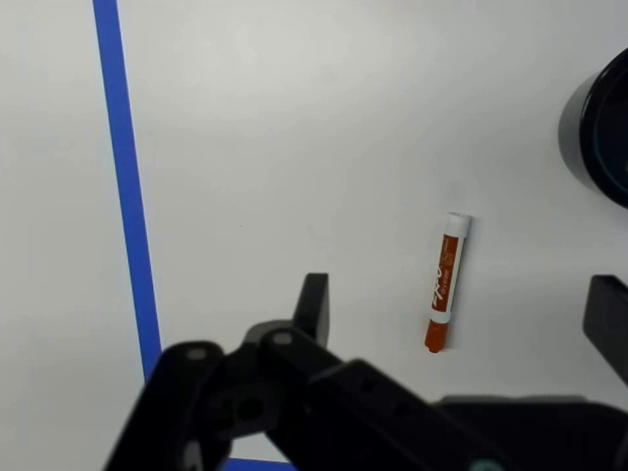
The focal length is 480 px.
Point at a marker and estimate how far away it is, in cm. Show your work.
Position in the image: (445, 281)
Endpoints: (431, 352), (459, 214)
Span in pixels = sqrt((459 - 431)^2 + (352 - 214)^2) = 141 px
Physical span ≈ 12.0 cm
Distance = focal length * physical span / span in pixels = 480 * 12.0 / 141 = 40.9 cm
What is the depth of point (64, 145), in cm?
45.9
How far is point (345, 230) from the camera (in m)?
0.42
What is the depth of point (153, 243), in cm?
46.1
